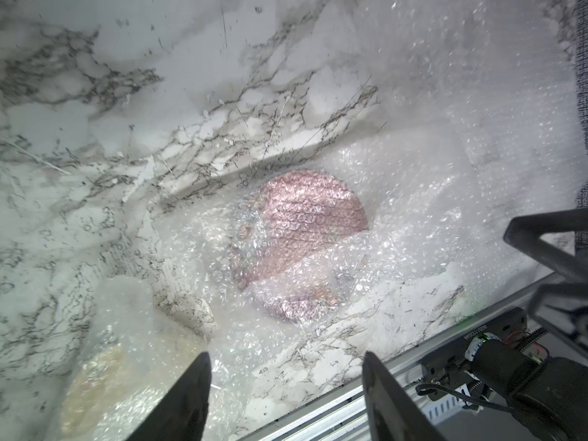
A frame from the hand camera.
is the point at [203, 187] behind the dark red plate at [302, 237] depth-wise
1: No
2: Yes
1
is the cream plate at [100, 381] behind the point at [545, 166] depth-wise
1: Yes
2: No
2
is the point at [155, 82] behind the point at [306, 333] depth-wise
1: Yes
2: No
2
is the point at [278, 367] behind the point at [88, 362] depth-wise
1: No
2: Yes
2
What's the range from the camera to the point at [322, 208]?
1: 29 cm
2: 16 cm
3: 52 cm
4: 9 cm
1
